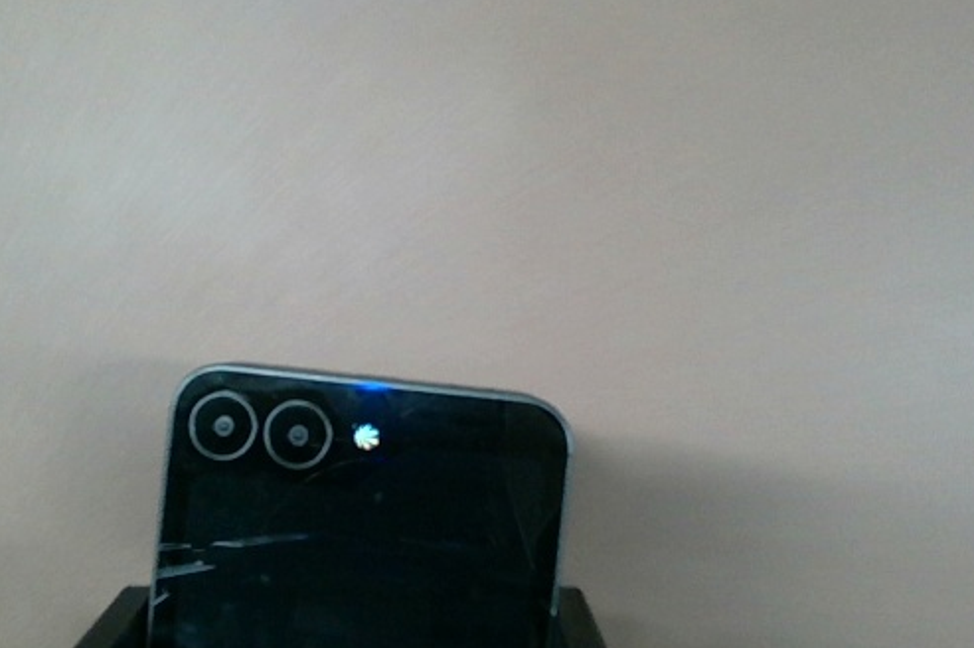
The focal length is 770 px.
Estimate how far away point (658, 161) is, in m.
0.186
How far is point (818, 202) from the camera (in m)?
0.186
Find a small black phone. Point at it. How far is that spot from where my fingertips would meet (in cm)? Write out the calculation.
Where the fingertips would meet: at (357, 617), depth ≈ 16.4 cm
Small black phone: at (352, 603), depth ≈ 13.9 cm
Forward = object depth − fingertip depth = 13.9 − 16.4 = -2.5 cm
Right of the fingertips ≈ 0.1 cm
Down from the fingertips ≈ -1.2 cm
Straight-line distance = √(forward² + right² + down²) = √((-2.5)² + 0.1² + (-1.2)²) = 2.8 cm
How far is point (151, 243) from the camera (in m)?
0.184
